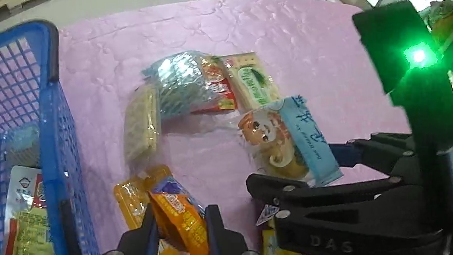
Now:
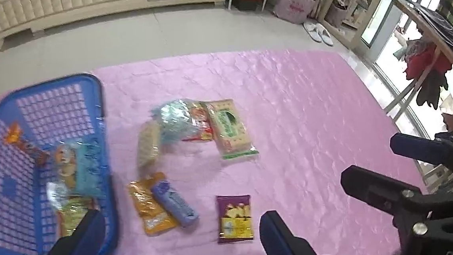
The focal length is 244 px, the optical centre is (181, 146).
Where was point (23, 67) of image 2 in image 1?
hidden
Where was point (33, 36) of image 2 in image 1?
[10, 13]
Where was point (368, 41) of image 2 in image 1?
[373, 4]
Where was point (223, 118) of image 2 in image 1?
[248, 78]
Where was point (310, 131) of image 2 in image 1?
[354, 96]
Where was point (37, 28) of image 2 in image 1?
[14, 4]
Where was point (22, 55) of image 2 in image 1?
hidden
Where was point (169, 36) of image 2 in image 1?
out of view
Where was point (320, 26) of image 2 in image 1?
out of view
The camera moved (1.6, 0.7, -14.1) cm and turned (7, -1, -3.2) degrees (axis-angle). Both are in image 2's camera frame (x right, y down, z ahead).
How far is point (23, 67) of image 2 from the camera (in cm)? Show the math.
Same point in image 1: hidden, so can't triangulate
Depth ≈ 115.3 cm
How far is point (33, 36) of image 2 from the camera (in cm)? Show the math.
Same point in image 1: (10, 13)
Lens distortion: too large to triangulate
Depth ≈ 131.5 cm
